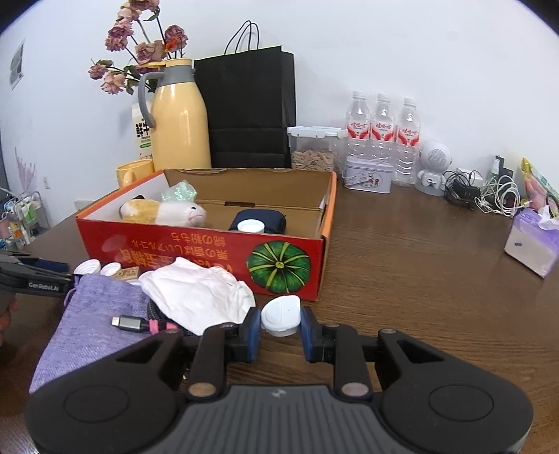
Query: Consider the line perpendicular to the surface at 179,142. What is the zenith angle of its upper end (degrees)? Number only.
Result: 89
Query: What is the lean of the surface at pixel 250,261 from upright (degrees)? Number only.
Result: 2
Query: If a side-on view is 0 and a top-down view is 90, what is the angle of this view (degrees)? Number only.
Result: 26
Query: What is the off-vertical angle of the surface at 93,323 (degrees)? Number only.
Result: 76
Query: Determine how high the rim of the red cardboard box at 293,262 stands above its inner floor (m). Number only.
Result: 0.070
